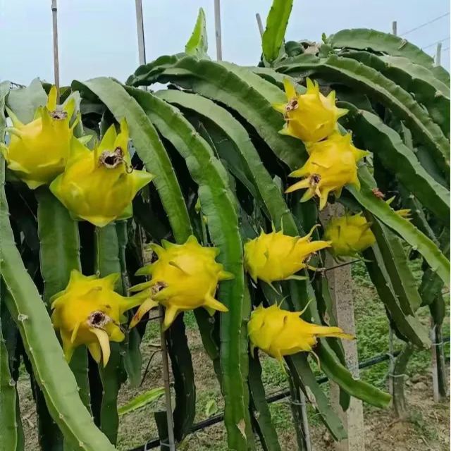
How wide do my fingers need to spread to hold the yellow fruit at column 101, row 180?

approximately 10.8 centimetres

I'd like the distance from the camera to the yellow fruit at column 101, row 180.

approximately 114.8 centimetres

